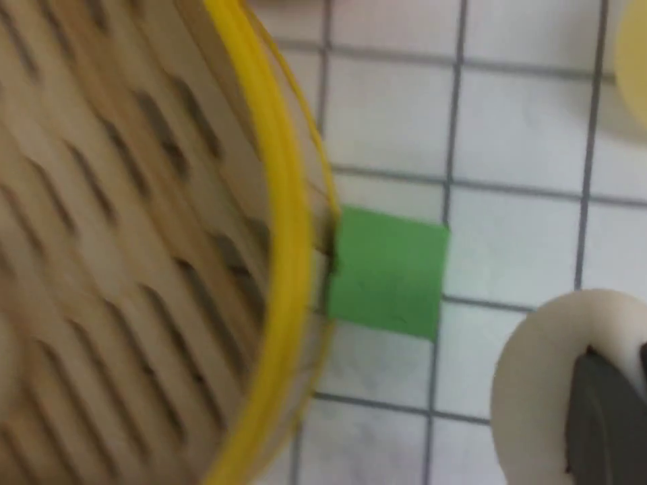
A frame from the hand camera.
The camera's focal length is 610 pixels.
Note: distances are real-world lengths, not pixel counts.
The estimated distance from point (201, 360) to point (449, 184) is 0.118 meters.
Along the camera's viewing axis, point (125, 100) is 0.245 meters out.
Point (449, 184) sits 0.242 meters from the camera.
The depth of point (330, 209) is 0.243 meters.
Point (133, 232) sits 0.241 meters from the camera.
